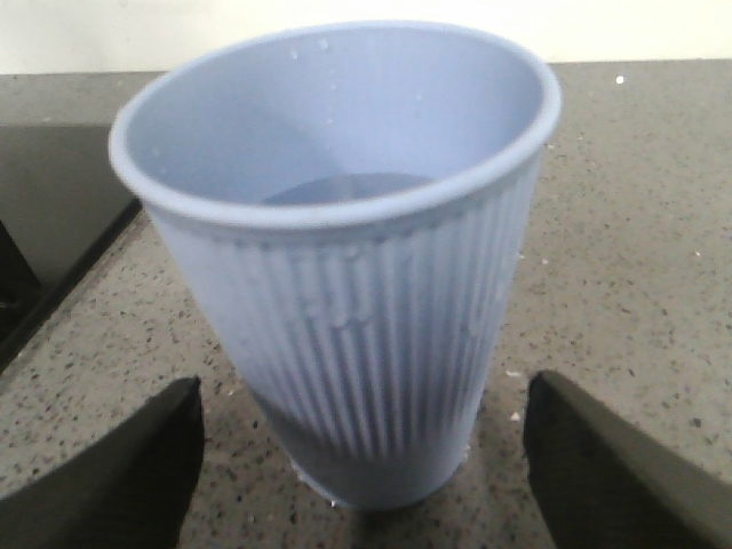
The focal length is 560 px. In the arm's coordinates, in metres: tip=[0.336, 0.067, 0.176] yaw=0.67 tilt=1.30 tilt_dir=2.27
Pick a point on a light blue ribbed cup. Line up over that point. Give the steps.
Light blue ribbed cup: pixel (349, 288)
Going straight down, the gripper lands at: (373, 414)
Gap right in the image ≈ 0.002 m
Gap up in the image ≈ -0.009 m (as if seen from straight overhead; perspective puts the point's pixel above the landing spot)
Image right, in the arm's axes = (cos(yaw), sin(yaw)) = (cos(0.67), sin(0.67)) = (0.784, 0.621)
Image up, in the arm's axes = (-sin(yaw), cos(yaw)) = (-0.621, 0.784)
Move = gap right × image right + gap up × image up = 0.002 × (0.784, 0.621) + (-0.009) × (-0.621, 0.784) = (0.007, -0.006) m
New position = tip + move = (0.336, 0.067) + (0.007, -0.006) = (0.343, 0.061) m
Distance to move = √(0.007² + (-0.006)²) = 0.009 m
Lined up before moving (within 0.02 m)? 0.009 < 0.02, so yes
